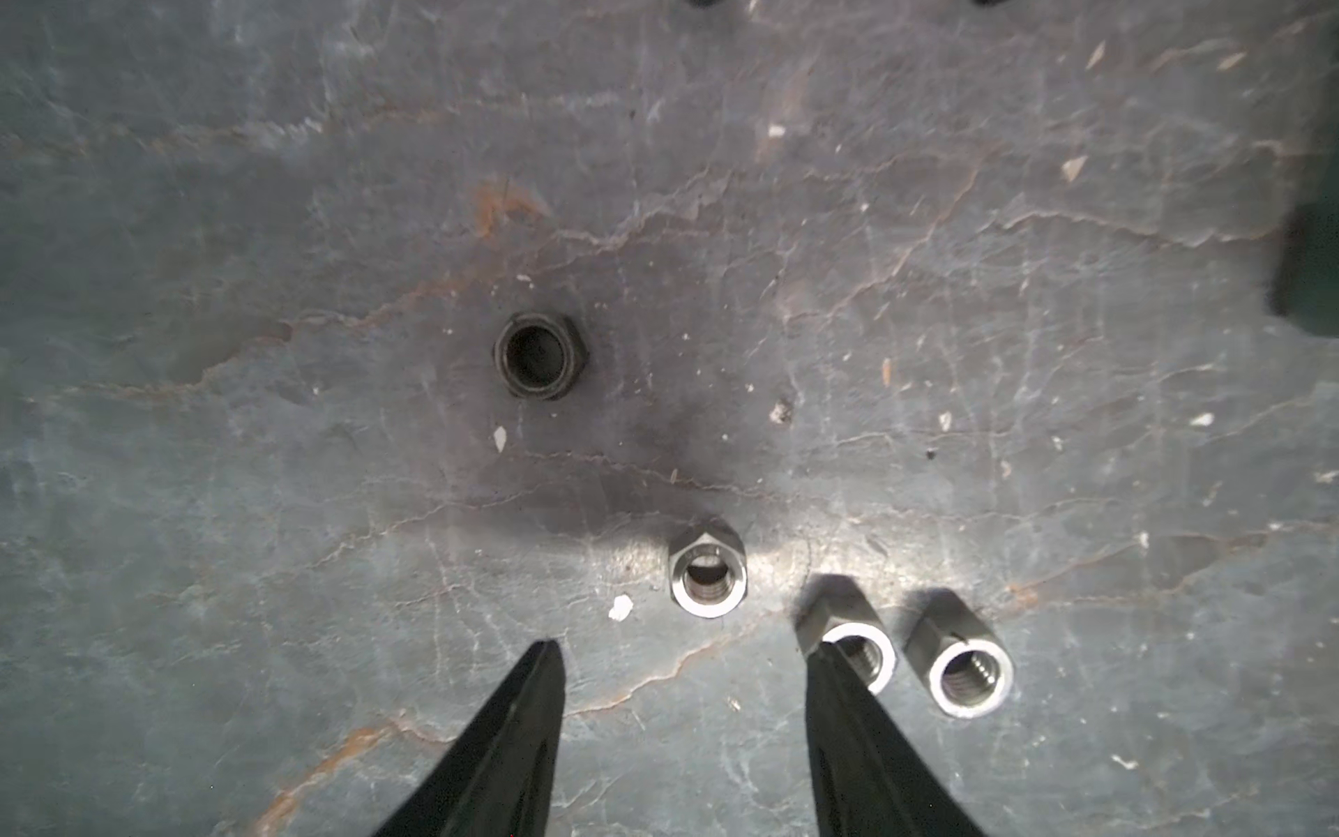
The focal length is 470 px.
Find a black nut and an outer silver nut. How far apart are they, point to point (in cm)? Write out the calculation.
Black nut: pixel (537, 350), depth ≈ 12.9 cm
Outer silver nut: pixel (708, 573), depth ≈ 13.8 cm
Difference in the image plane ≈ 7.7 cm
Depth difference = 13.8 - 12.9 = 0.9 cm
Total distance = √(difference in the image plane² + depth difference²) = √(7.7² + 0.9²) = 7.8 cm
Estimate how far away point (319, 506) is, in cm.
13.9
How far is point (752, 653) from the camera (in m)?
0.144
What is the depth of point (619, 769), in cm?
15.1
